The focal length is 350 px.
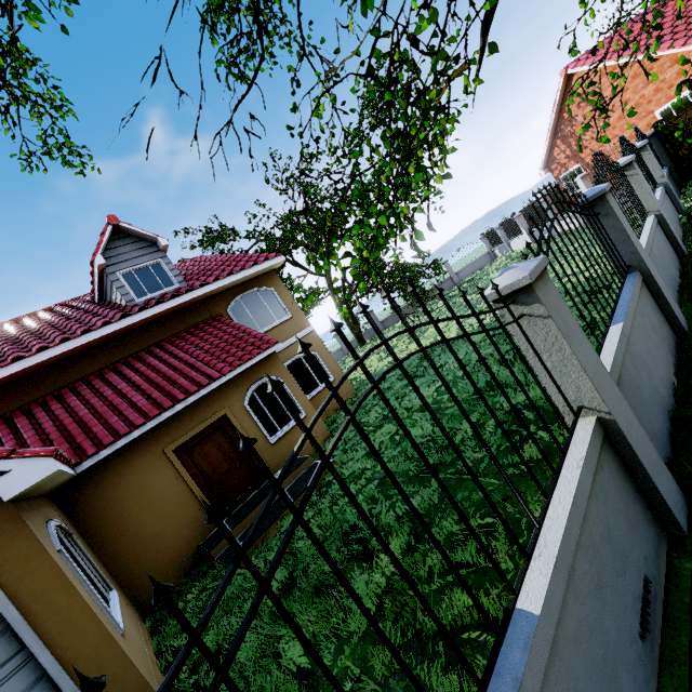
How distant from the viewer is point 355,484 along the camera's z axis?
6.56m

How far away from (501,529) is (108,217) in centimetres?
1275

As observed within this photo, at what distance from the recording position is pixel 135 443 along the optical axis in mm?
7816

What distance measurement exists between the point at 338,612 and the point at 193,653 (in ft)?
7.60

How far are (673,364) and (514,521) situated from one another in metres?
3.09

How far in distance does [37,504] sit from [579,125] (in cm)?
2495

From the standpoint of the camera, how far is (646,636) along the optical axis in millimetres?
2254

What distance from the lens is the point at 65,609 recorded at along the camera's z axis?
3.74 meters

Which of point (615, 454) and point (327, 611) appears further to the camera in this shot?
point (327, 611)

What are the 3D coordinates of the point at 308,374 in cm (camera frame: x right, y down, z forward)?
(-144, 111, 1336)

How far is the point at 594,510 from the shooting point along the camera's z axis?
2.38 m

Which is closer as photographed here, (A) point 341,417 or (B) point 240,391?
(B) point 240,391

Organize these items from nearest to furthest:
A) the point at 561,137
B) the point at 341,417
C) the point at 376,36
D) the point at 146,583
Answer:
the point at 376,36 → the point at 146,583 → the point at 341,417 → the point at 561,137

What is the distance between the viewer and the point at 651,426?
3.48 m

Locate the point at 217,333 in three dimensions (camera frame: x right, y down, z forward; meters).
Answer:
(-4.03, -0.39, 10.88)

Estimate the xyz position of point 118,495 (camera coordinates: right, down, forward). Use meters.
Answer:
(-4.84, 3.19, 7.36)

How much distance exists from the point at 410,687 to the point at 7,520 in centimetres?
436

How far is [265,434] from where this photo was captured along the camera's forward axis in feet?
31.1

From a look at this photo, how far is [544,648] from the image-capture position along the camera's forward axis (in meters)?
1.70

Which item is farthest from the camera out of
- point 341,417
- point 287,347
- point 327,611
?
point 287,347

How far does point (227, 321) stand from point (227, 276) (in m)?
2.06

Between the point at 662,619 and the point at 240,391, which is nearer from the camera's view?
the point at 662,619

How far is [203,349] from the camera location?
1022 centimetres
